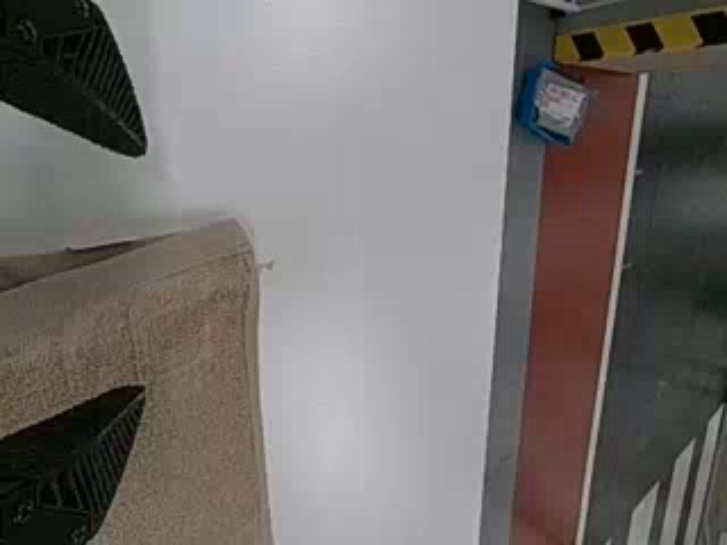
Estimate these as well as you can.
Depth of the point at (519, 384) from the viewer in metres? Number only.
2.29
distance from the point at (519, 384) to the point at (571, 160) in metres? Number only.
1.03
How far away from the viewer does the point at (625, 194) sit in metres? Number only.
2.69
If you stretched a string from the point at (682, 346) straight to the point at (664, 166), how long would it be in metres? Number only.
1.76
